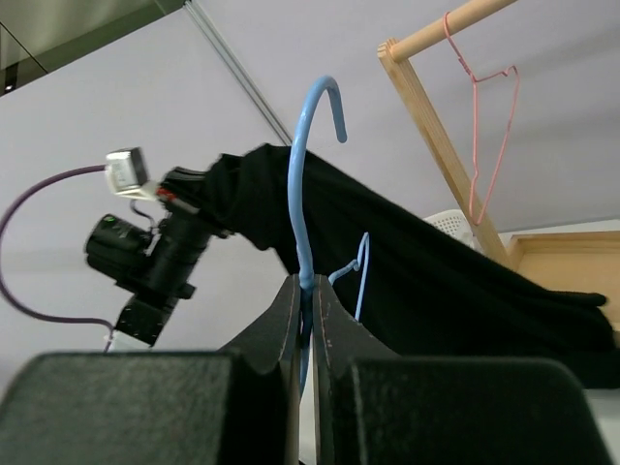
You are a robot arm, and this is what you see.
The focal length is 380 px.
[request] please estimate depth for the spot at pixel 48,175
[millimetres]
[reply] Looks like 788 mm.
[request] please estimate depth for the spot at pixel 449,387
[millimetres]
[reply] Looks like 31 mm.
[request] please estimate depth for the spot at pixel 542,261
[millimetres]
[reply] Looks like 836 mm.
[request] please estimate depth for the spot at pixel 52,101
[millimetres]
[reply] Looks like 811 mm.
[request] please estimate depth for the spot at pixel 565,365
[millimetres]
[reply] Looks like 560 mm.
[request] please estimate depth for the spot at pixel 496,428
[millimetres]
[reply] Looks like 29 mm.
